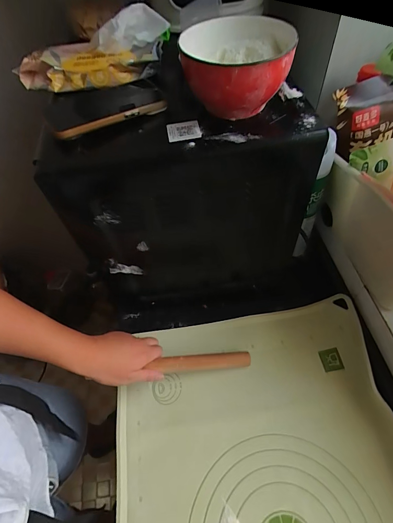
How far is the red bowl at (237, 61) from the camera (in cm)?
34.5
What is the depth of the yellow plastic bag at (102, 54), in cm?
42.3
